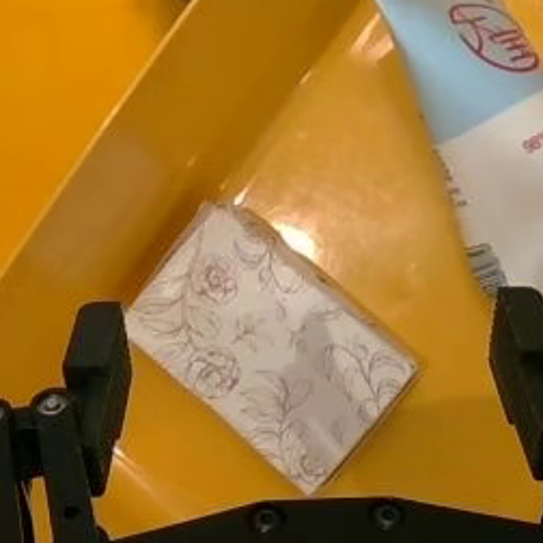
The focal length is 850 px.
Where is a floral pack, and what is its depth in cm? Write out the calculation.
Location: (268, 350)
Endpoints: (168, 254), (370, 432)
Size in the image = √((370 − 168)² + (432 − 254)²) = 269 px
True size ≈ 10.0 cm
Distance = focal length × true size ÷ size in the image = 850 × 10.0 ÷ 269 = 31.6 cm
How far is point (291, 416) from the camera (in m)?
0.314
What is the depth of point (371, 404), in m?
0.309
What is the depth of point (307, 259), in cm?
32.8
